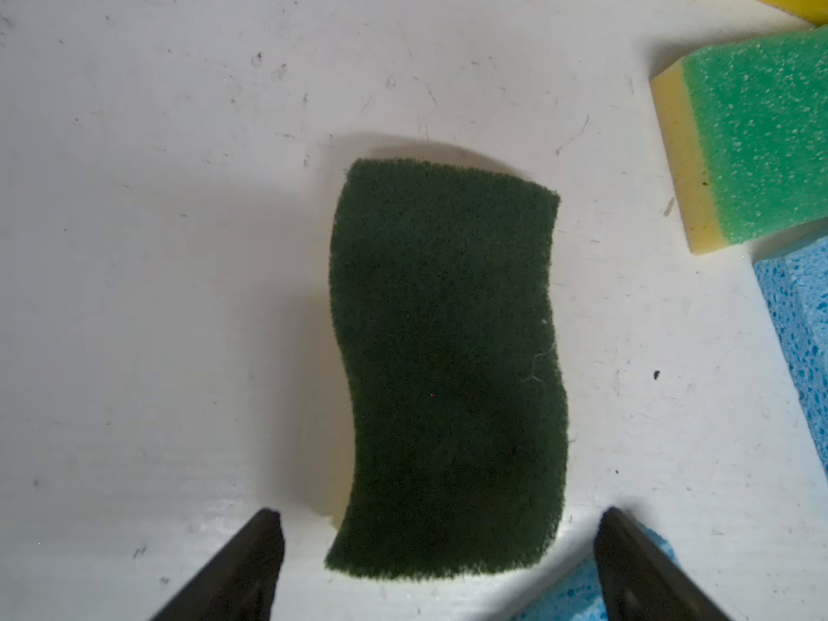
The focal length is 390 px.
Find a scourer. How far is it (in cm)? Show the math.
Position in the image: (440, 242)
Opposite edges: (345, 367), (559, 370)
Apparent size = sqrt((559 - 345)**2 + (370 - 367)**2) = 214 px
True size ~ 6.6 cm
Distance = focal length * true size / apparent size = 390 * 6.6 / 214 = 12.0 cm
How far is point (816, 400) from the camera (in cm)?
15.9
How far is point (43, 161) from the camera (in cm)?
11.6
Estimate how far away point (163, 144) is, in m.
0.12
